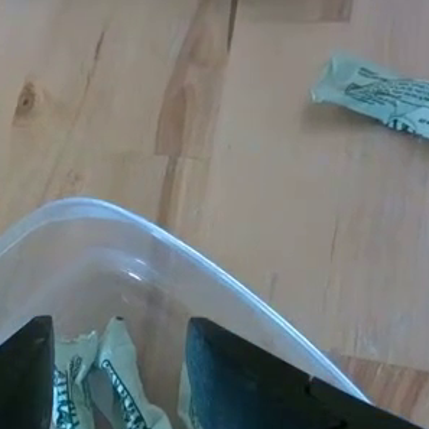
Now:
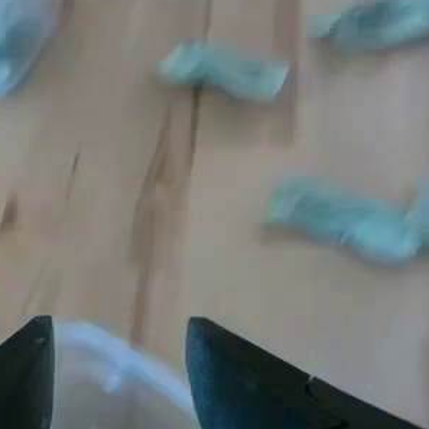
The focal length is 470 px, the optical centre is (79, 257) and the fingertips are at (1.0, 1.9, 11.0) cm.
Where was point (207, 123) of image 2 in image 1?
out of view
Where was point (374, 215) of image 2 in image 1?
out of view
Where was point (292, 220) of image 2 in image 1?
[343, 103]
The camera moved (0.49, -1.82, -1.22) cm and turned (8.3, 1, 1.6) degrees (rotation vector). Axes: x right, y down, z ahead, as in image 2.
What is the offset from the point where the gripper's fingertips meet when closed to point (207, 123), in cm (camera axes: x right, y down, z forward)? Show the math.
Match in image 1: out of view, so can't triangulate
Depth: about 21.8 cm
Right of the camera = (x - centre x) * depth / focal length = (207 - 79) * 21.8 / 470 = 5.9 cm
Down from the camera = (y - centre y) * depth / focal length = (123 - 257) * 21.8 / 470 = -6.2 cm
From the fingertips = (right, down, depth) - fingertips = (5.9, -6.2, 21.8) - (1.0, 1.9, 11.0) = (4.9, -8.1, 10.8) cm
Between the fingers? no
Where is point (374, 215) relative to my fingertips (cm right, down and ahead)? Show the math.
Match in image 1: out of view, so can't triangulate
Depth: about 17.5 cm
Right of the camera = (x - centre x) * depth / focal length = (374 - 79) * 17.5 / 470 = 11.0 cm
Down from the camera = (y - centre y) * depth / focal length = (215 - 257) * 17.5 / 470 = -1.6 cm
From the fingertips = (right, down, depth) - fingertips = (11.0, -1.6, 17.5) - (1.0, 1.9, 11.0) = (10.0, -3.5, 6.5) cm
Between the fingers? no
